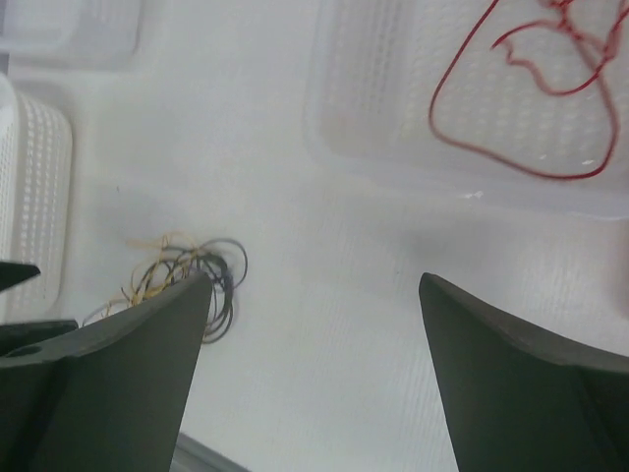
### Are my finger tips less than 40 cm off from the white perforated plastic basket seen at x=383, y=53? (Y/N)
Y.

